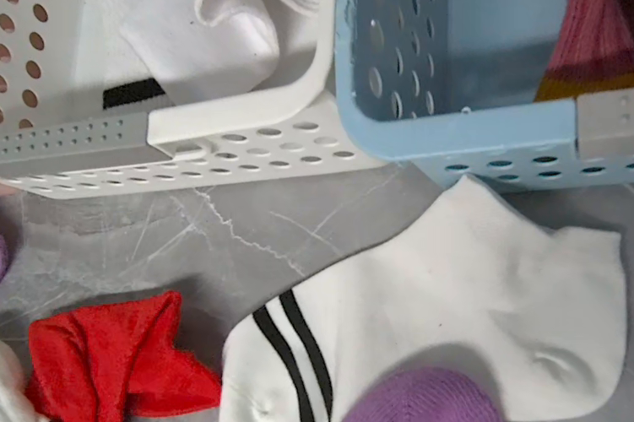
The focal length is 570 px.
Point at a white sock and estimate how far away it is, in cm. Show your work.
Position in the image: (483, 294)
Opposite edges: (223, 390), (621, 266)
Apparent size = √((621 - 223)² + (390 - 266)²) = 417 px
Physical size ≈ 16.7 cm
Distance = focal length × physical size / apparent size = 570 × 16.7 / 417 = 22.8 cm
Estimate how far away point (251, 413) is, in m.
0.244
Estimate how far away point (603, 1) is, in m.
0.176
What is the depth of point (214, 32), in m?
0.262
